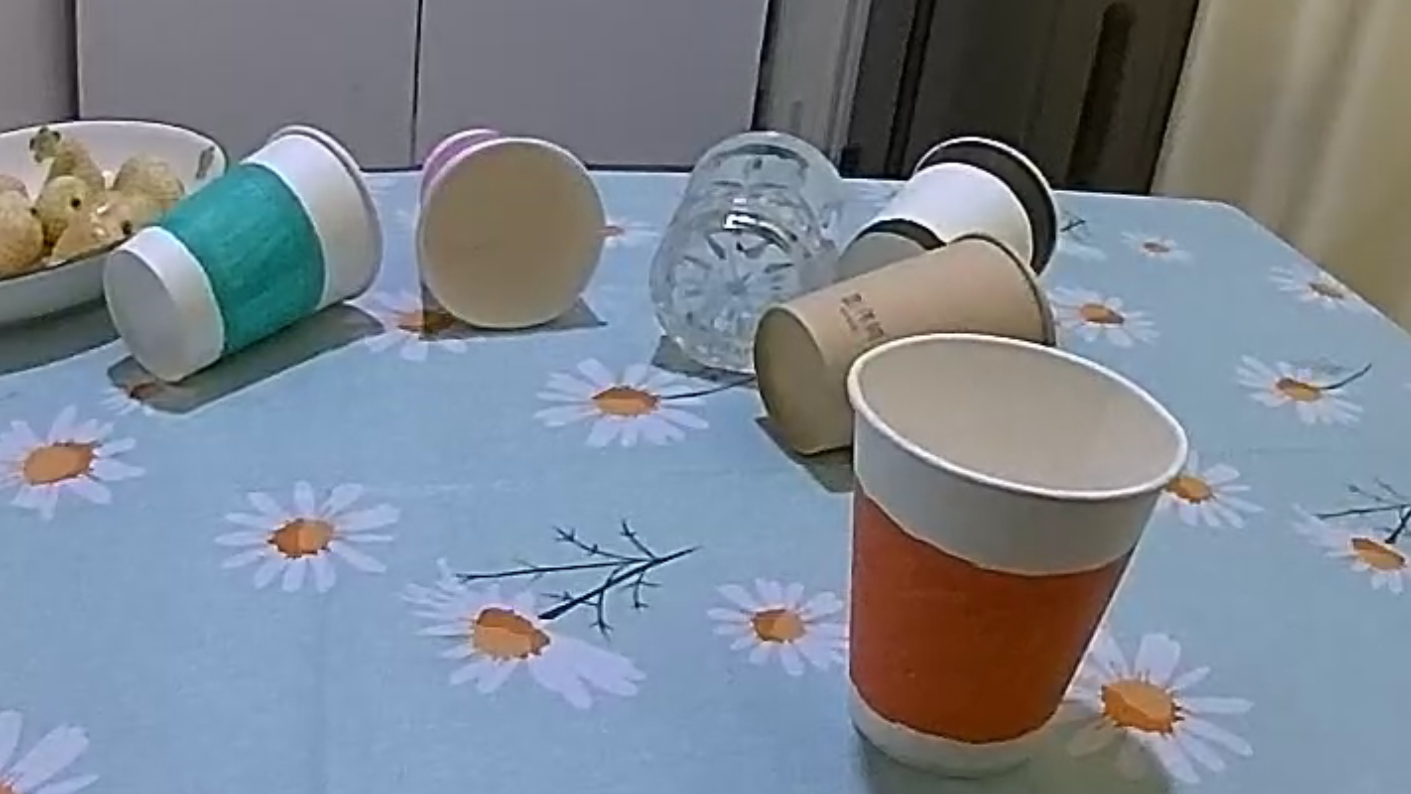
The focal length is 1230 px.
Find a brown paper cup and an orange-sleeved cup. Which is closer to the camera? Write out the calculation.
Brown paper cup: at (943, 280), depth: about 41.7 cm
Orange-sleeved cup: at (943, 638), depth: about 27.8 cm
Comparison: 27.8 < 41.7
Closer to the camera: orange-sleeved cup
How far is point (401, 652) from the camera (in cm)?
30.3
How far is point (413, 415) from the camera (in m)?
0.40
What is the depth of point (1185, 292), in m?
0.63
